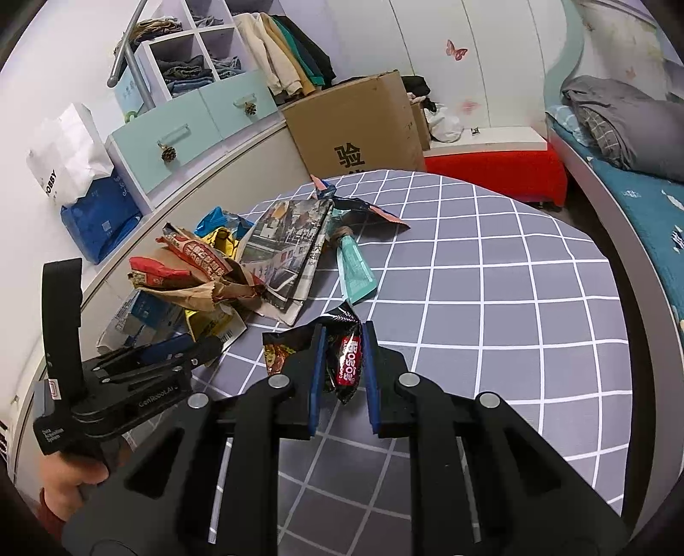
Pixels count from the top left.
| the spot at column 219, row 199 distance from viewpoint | 743 millimetres |
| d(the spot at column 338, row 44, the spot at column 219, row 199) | 1185 millimetres |
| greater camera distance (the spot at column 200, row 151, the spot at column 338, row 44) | The spot at column 338, row 44 |
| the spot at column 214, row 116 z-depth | 773 millimetres |
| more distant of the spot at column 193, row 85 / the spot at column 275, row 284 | The spot at column 193, row 85 |
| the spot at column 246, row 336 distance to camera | 206 millimetres |
